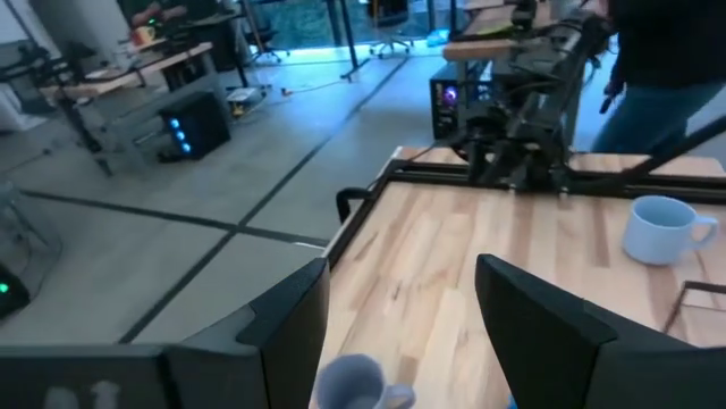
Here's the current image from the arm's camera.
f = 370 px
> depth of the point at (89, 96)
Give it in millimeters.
Maybe 2643 millimeters.
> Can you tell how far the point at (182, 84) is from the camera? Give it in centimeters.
328.3 centimeters, roughly.
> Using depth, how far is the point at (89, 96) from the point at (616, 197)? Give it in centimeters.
Approximately 326.0 centimeters.
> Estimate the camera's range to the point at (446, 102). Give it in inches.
I'd say 103.5 inches.
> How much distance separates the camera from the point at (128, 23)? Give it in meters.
About 2.900 meters from the camera.
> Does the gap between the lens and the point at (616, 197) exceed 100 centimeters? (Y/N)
N.
